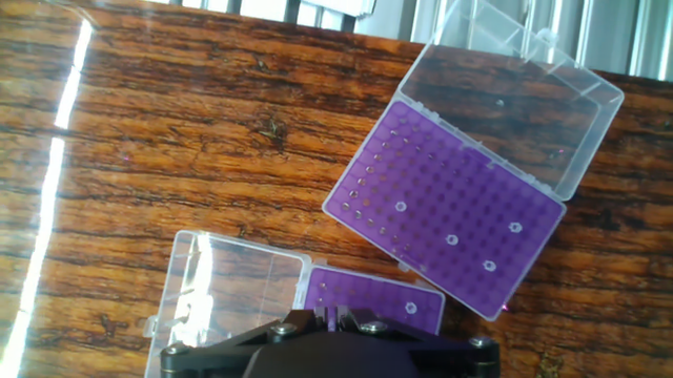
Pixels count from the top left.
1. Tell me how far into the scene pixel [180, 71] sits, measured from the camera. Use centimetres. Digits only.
32.5
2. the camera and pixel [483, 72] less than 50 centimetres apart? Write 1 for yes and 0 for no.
1
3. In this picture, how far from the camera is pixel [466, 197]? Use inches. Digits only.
11.1
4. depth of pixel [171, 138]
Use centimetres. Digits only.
32.4
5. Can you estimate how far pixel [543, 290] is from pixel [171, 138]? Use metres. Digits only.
0.274
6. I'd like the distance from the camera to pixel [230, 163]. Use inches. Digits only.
12.8
